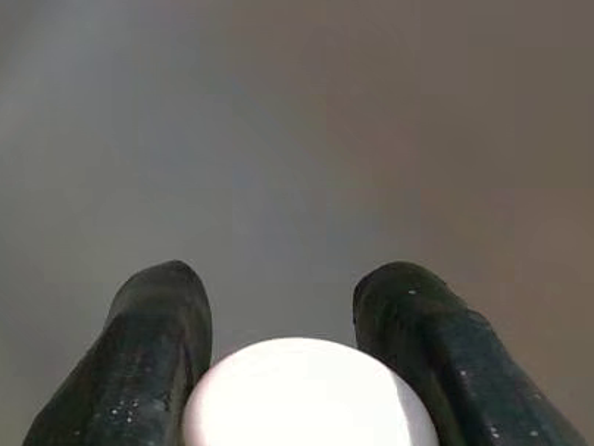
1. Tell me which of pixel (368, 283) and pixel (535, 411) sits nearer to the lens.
Pixel (535, 411)
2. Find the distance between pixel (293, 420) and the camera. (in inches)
2.5 in
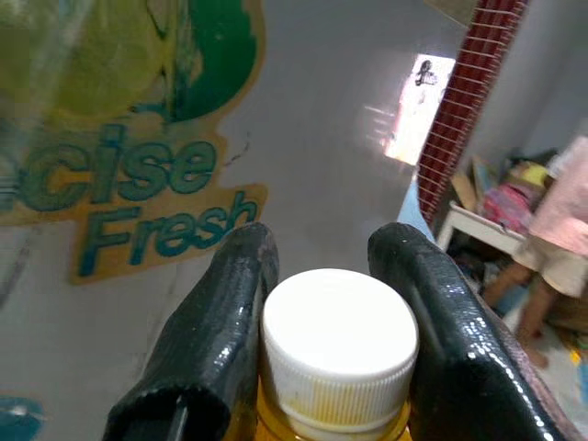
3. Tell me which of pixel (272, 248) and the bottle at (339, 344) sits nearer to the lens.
The bottle at (339, 344)
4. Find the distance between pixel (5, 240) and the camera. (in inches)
6.0 in
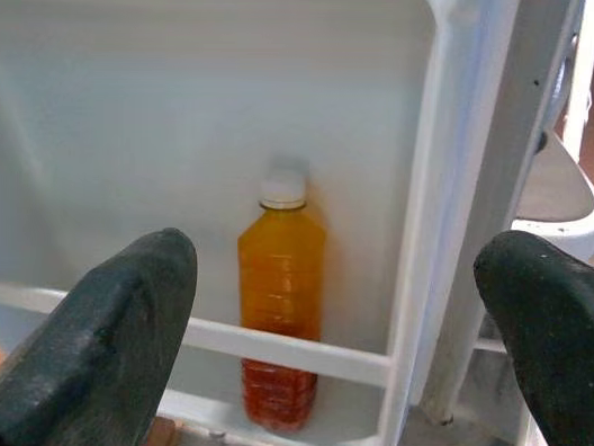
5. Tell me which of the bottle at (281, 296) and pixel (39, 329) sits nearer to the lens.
Pixel (39, 329)
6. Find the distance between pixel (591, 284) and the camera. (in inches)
2.7 in
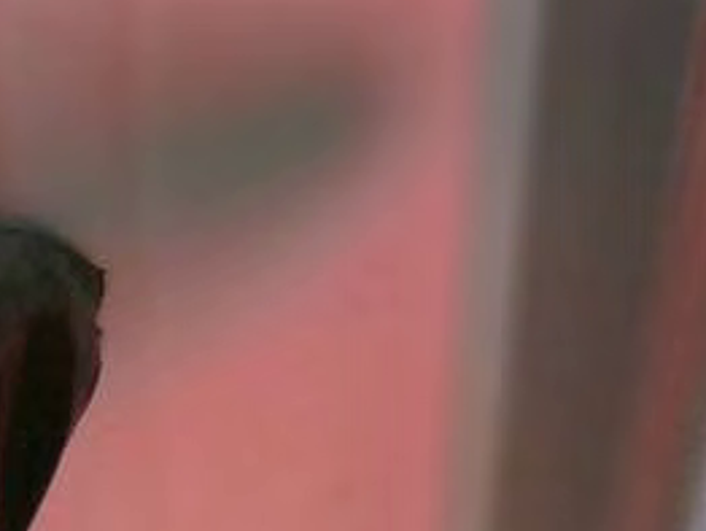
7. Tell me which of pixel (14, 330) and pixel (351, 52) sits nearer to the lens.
Pixel (14, 330)
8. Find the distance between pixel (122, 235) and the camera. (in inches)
4.3 in
